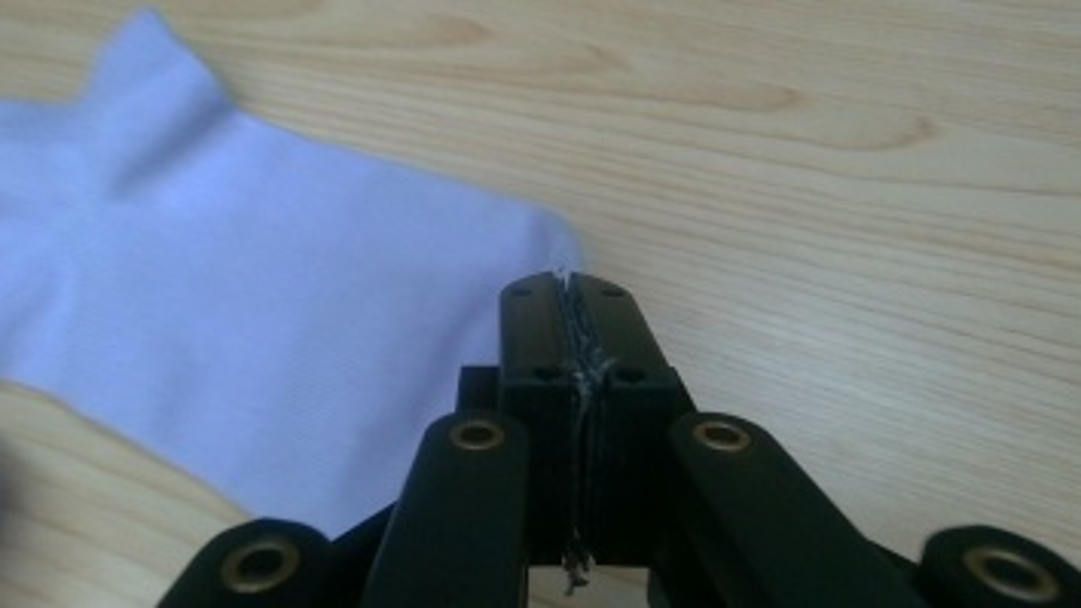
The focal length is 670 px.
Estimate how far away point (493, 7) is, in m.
0.19
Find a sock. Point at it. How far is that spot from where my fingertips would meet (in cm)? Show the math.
Where the fingertips would meet: pixel (546, 340), depth ≈ 11.2 cm
Sock: pixel (141, 255), depth ≈ 15.9 cm
Forward = object depth - fingertip depth = 15.9 - 11.2 = 4.7 cm
Right of the fingertips ≈ -9.3 cm
Down from the fingertips ≈ -1.8 cm
Straight-line distance = √(forward² + right² + down²) = √(4.7² + (-9.3)² + (-1.8)²) = 10.6 cm
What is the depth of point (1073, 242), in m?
0.15
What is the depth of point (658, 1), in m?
0.18
